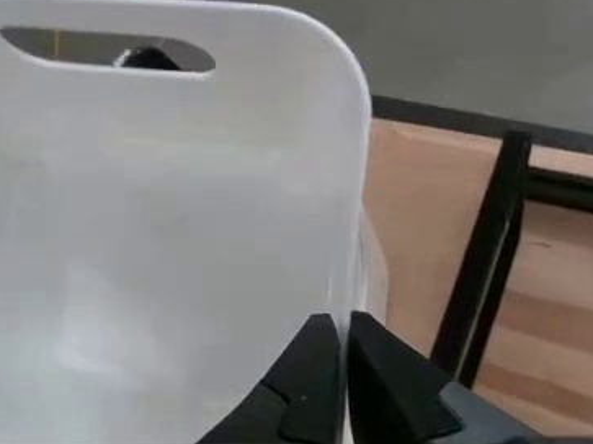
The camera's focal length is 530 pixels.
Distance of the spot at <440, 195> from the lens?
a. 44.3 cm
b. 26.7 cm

b.

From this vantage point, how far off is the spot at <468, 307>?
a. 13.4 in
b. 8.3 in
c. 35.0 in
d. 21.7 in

b.

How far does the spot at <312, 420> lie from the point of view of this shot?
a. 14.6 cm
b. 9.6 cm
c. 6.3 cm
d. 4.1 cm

c.

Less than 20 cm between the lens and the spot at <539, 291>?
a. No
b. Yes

a.

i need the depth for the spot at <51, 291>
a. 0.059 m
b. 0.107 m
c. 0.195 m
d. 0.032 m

c.

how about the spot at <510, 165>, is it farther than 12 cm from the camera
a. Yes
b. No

a.

